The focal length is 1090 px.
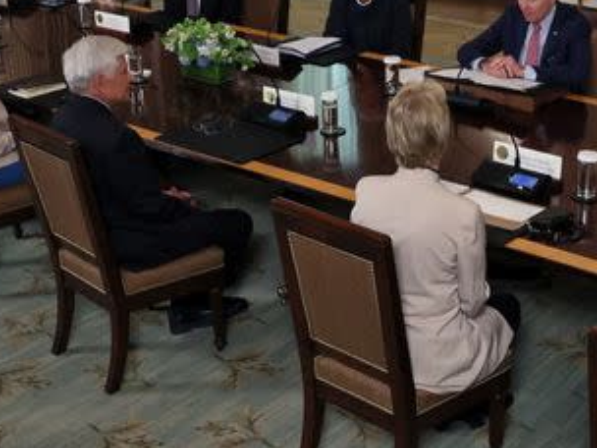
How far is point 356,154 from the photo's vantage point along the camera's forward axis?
3.83 m

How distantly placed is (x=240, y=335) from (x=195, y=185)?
5.14ft

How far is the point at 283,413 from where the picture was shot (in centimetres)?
369

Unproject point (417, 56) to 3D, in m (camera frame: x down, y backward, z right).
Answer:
(-0.83, -5.36, 0.59)

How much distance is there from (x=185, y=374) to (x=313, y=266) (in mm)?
1235

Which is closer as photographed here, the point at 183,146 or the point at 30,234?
the point at 183,146

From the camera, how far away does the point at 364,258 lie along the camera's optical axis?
2697 mm

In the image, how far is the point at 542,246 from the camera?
9.99 ft

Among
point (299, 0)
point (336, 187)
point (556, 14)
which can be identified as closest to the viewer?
point (336, 187)

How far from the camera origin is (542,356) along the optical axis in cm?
395

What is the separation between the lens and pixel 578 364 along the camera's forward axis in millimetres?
3894

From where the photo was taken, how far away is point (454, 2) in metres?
9.14

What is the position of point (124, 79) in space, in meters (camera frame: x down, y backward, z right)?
(-0.49, -3.80, -0.58)

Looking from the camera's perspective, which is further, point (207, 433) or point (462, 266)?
point (207, 433)

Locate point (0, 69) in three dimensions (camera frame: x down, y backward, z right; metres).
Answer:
(-0.69, -5.08, -1.31)

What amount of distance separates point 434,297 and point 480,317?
23 centimetres

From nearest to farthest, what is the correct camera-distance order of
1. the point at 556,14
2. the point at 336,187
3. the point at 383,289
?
1. the point at 383,289
2. the point at 336,187
3. the point at 556,14

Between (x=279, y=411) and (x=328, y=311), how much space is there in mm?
854

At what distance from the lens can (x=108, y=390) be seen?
12.7 feet

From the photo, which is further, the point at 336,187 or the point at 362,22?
the point at 362,22

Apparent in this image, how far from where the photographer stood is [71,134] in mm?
3636

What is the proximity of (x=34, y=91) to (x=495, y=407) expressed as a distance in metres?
2.51

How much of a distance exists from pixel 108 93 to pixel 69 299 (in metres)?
0.78
